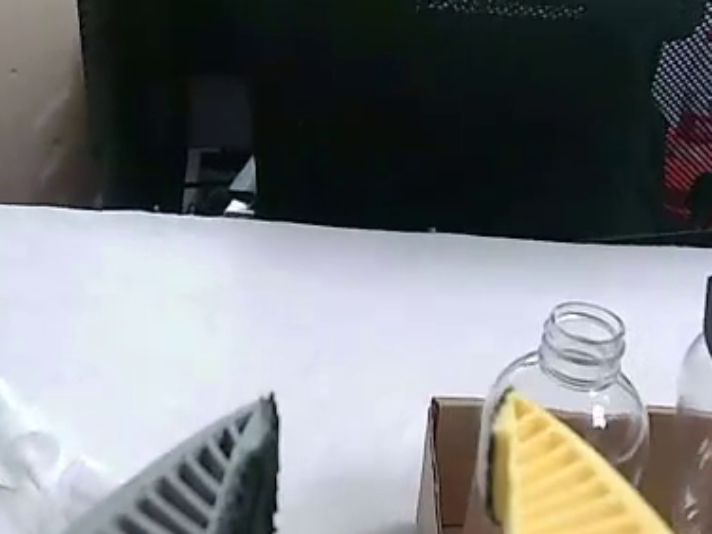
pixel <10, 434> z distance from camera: 0.371 m.
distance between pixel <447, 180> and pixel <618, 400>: 0.539 m.
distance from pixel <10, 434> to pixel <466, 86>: 0.468 m.
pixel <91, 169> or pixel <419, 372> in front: Pixel <419, 372>.
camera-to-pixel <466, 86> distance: 0.705 m.
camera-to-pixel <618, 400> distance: 0.249 m.
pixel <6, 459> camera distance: 0.367 m.
